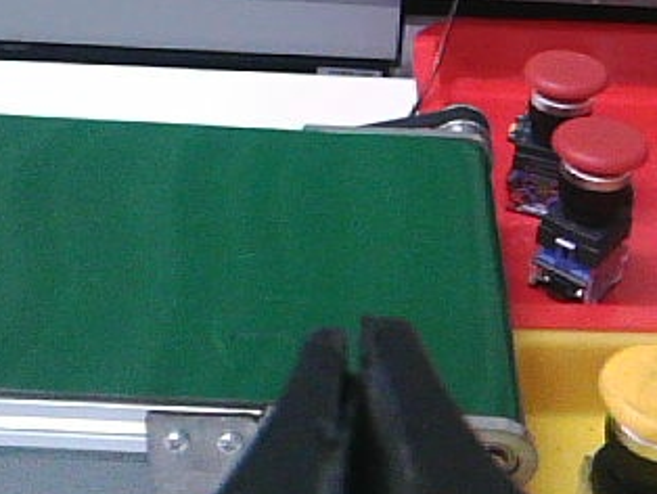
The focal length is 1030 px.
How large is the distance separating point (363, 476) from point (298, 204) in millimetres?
298

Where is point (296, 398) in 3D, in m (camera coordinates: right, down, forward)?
(-0.003, 0.014, 0.097)

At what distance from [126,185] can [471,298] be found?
138mm

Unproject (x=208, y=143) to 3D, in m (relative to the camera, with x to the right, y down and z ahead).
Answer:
(-0.049, -0.042, 0.417)

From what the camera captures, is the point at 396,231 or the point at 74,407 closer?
the point at 74,407

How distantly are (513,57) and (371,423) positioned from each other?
0.523 metres

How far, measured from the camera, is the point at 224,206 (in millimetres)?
385

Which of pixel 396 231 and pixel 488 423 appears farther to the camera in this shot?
pixel 396 231

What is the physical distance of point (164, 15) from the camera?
591 mm

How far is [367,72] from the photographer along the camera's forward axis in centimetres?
60.9

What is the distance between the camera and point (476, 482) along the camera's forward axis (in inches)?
3.24

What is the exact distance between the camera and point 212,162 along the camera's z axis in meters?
0.407

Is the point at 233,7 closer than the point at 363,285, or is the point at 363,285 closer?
the point at 363,285

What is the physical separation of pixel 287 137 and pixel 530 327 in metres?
0.123

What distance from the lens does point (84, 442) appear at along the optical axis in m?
0.320

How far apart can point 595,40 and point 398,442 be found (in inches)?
21.01

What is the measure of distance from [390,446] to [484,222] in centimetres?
30.0

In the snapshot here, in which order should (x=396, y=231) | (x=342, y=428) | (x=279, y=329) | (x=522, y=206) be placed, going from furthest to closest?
1. (x=522, y=206)
2. (x=396, y=231)
3. (x=279, y=329)
4. (x=342, y=428)

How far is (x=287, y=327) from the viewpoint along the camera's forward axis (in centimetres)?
33.8

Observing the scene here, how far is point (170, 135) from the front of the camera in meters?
0.420

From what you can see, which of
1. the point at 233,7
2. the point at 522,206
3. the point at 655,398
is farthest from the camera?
the point at 233,7

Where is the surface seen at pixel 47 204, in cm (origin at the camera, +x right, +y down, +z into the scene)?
(-10.4, -1.6, 38.3)

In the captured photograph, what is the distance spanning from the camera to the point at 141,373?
321 mm
